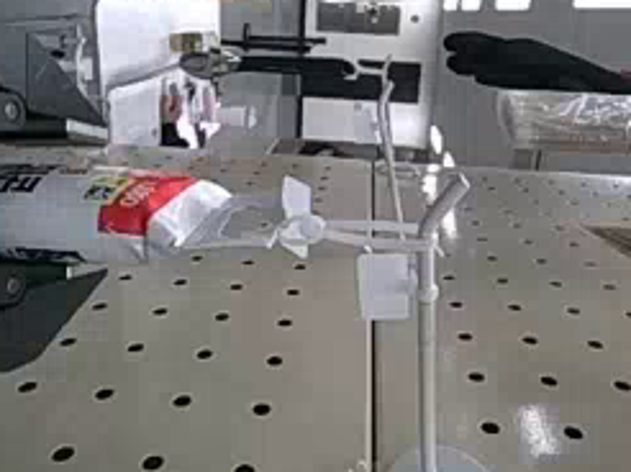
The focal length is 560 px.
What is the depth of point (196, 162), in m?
0.499
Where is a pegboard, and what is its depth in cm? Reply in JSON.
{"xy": [627, 404], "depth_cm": 21.1}
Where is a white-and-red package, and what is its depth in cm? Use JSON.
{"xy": [106, 216], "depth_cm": 12.1}
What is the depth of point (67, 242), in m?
0.122
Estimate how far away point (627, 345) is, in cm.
24.9
